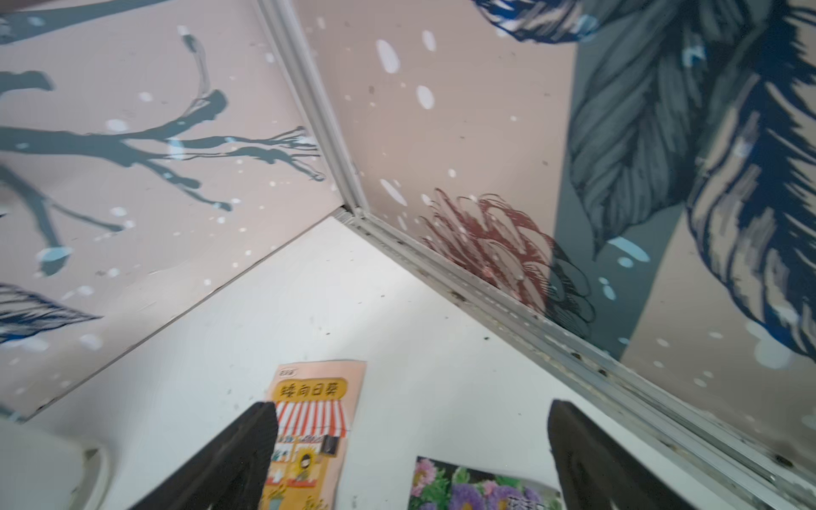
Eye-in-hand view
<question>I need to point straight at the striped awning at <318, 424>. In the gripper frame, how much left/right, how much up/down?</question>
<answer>Left: 9.2 centimeters, down: 18.6 centimeters.</answer>
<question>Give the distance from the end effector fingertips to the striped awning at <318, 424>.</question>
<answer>24.2 centimeters.</answer>
